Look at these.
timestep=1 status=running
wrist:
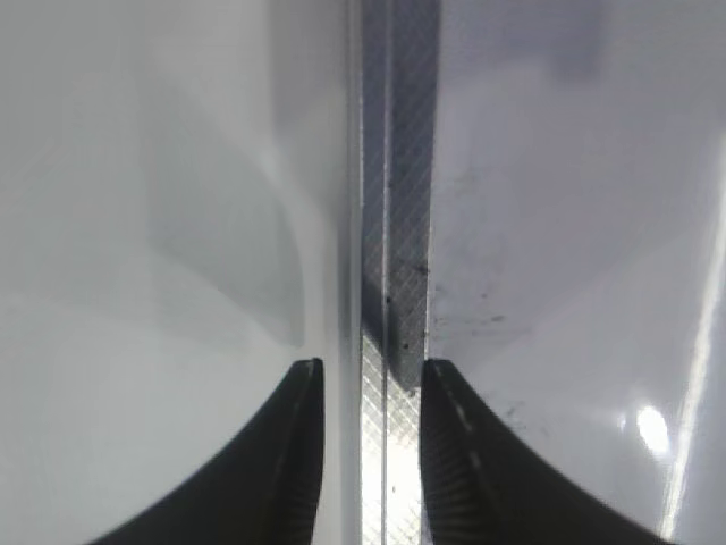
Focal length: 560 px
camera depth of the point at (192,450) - 12.9 centimetres.
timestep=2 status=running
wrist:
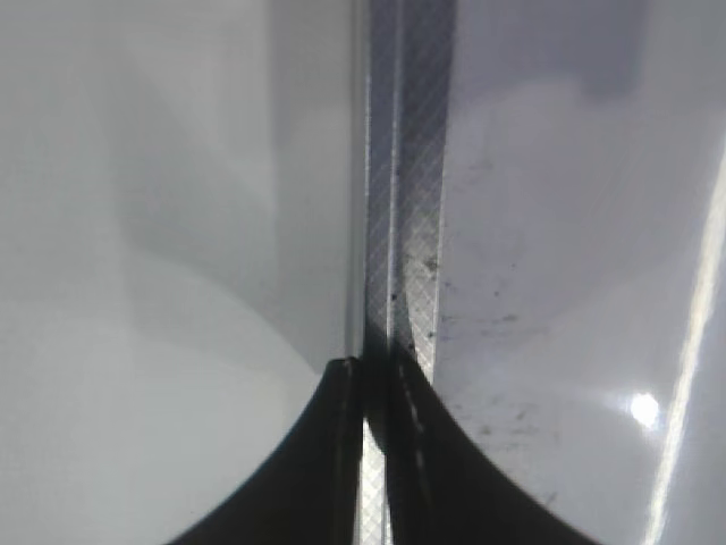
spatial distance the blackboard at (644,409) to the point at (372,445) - 6.6 centimetres.
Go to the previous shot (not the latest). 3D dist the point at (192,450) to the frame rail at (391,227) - 6.9 centimetres.
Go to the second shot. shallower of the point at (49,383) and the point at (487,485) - The point at (487,485).
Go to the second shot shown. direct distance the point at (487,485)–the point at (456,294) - 4.9 centimetres.
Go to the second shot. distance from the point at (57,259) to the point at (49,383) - 2.6 centimetres.
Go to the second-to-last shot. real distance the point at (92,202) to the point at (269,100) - 4.0 centimetres.
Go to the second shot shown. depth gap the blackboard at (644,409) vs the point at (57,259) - 2.9 centimetres.
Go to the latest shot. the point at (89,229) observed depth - 10.4 centimetres.
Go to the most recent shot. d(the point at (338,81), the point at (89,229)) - 5.4 centimetres.
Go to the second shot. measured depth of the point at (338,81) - 10.1 centimetres.
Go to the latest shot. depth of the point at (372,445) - 12.6 centimetres.
